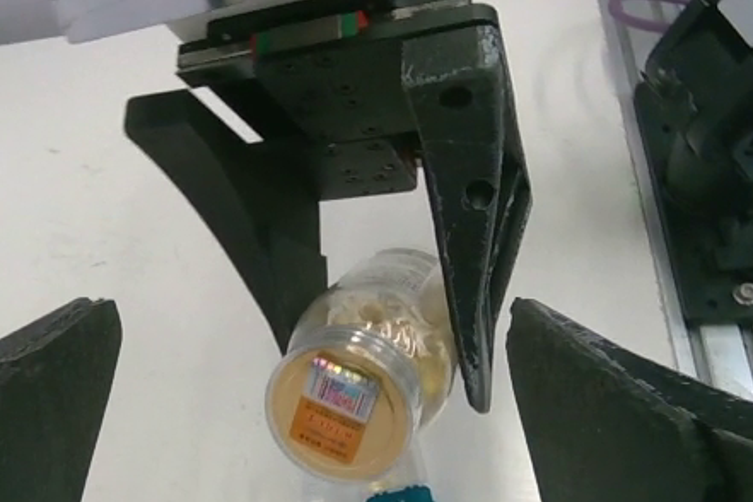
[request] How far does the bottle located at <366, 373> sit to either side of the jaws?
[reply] Right by 1.5 centimetres.
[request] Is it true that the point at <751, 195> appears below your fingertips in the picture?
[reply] No.
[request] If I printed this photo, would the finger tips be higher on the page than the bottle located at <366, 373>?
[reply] Yes.
